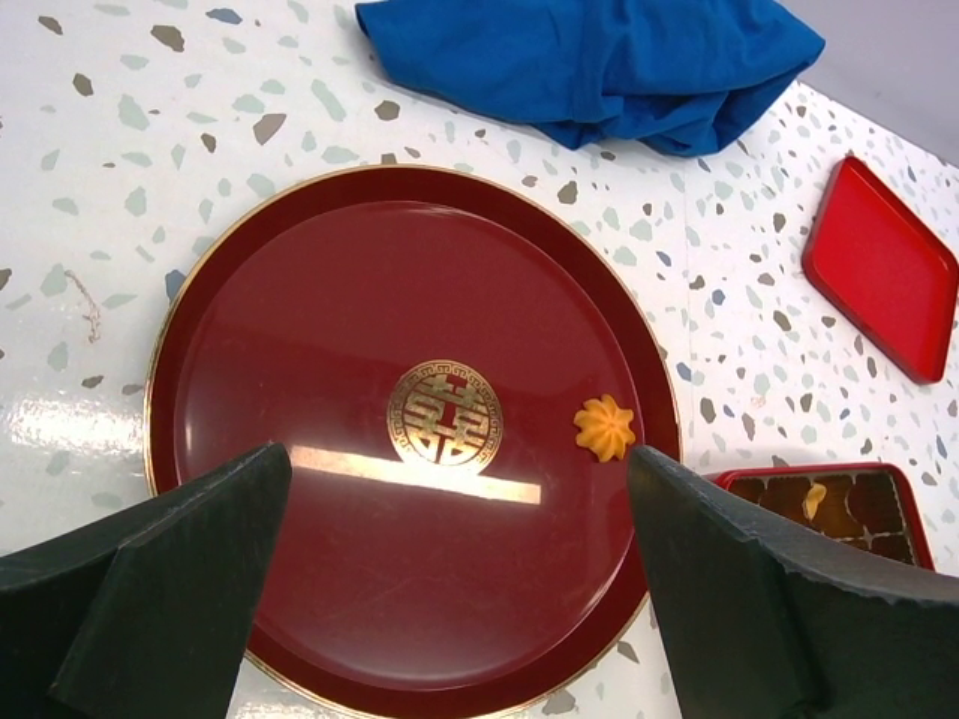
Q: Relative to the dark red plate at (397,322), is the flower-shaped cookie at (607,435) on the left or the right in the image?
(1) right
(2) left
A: (1)
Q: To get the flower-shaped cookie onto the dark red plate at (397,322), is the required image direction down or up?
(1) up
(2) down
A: (1)
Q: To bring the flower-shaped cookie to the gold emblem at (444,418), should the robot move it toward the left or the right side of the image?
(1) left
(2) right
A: (1)
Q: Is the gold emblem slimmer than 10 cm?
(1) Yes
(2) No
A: (1)
